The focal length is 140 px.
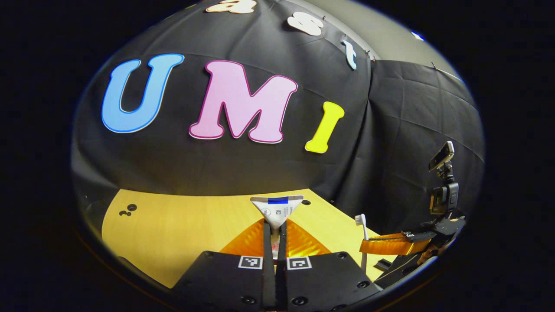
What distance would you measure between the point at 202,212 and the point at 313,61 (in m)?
0.905

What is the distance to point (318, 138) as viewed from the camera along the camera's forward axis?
0.669m

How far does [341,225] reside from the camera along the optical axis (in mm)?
536

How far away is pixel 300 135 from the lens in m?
0.628

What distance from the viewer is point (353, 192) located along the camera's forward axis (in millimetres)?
848

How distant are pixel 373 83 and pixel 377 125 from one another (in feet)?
1.170

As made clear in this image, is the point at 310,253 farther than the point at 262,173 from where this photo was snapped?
No

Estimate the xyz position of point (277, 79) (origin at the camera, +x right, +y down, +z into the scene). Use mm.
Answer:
(4, -364, 467)

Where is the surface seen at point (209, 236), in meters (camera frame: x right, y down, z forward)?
(-0.222, 0.285, 0.359)

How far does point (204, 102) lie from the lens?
376mm

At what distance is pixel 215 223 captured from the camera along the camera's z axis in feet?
1.408

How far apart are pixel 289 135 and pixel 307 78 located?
319mm

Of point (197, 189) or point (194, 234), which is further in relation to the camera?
point (197, 189)

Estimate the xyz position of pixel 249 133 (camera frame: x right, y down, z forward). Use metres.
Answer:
(-0.104, -0.119, 0.515)

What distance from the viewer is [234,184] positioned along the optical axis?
59.7 centimetres

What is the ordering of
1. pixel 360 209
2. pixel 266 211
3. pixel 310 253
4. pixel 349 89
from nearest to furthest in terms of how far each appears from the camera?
pixel 310 253, pixel 266 211, pixel 349 89, pixel 360 209

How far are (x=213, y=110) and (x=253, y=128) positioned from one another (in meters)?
0.172

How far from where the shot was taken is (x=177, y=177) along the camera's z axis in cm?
45.4

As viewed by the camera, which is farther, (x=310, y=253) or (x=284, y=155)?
(x=284, y=155)

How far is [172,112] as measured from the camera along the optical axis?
1.088 feet

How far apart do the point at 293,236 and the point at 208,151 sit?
469 mm

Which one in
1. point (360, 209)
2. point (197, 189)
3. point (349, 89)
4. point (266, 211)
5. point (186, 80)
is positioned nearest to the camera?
point (266, 211)

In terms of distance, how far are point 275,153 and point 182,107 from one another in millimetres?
431
